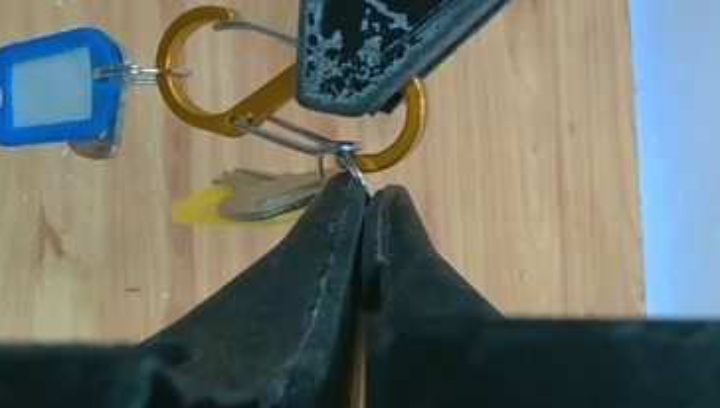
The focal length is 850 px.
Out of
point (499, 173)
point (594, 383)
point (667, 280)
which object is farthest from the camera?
point (667, 280)

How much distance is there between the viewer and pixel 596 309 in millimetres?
666

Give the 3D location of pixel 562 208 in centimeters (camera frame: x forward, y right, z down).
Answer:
(63.1, 15.1, 0.3)

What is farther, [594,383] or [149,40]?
[149,40]

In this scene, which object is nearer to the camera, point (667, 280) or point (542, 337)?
point (542, 337)

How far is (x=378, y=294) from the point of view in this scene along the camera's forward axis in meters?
0.097

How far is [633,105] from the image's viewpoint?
705mm

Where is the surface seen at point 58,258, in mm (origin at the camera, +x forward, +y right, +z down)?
(374, -128, 22)

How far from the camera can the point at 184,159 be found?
0.414m

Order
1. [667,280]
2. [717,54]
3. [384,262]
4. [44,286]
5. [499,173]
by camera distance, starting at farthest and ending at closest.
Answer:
[667,280]
[717,54]
[499,173]
[44,286]
[384,262]

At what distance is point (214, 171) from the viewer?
1.392 feet

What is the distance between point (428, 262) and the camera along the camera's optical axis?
4.08 inches

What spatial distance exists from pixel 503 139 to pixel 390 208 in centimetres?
46.6

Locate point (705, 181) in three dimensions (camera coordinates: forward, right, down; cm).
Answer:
(68.9, 28.5, -1.9)

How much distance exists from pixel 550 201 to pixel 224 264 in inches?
11.16

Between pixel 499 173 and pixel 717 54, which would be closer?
pixel 499 173

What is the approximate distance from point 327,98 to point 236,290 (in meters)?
0.047

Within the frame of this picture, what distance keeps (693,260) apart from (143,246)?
0.485 metres

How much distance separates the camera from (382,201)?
133 mm

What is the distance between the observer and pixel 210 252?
0.425 meters

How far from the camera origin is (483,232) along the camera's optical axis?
1.871 feet

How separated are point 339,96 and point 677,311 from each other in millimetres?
654
